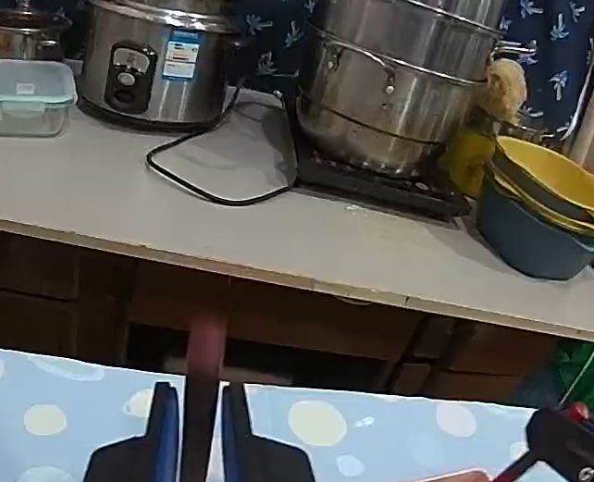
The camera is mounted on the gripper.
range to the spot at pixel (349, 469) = 45.2cm
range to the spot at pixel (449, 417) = 54.3cm
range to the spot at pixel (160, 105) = 82.4cm
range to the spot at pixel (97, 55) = 79.0cm
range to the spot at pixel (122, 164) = 74.2cm
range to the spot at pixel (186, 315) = 78.2cm
